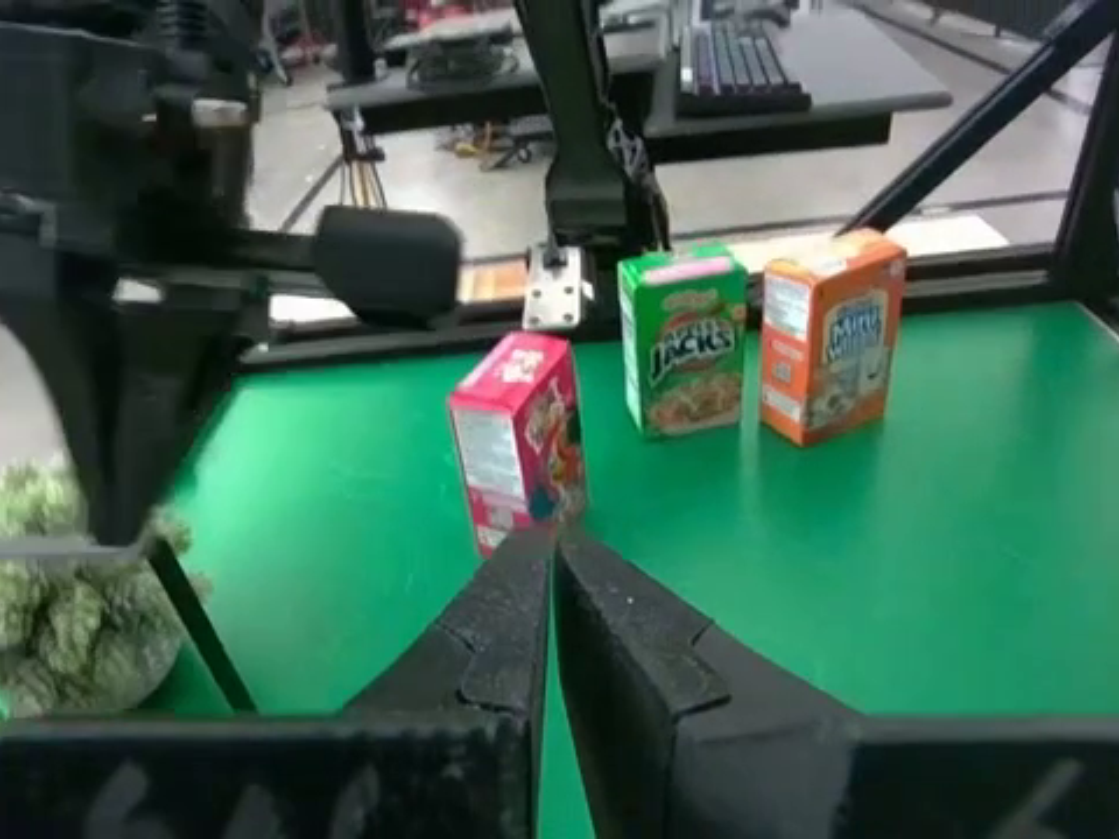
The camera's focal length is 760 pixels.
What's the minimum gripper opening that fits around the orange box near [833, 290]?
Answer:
Around 8.2cm.
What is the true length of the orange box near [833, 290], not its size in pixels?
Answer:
Around 13.0cm.
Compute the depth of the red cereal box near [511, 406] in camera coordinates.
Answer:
Around 38.3cm.
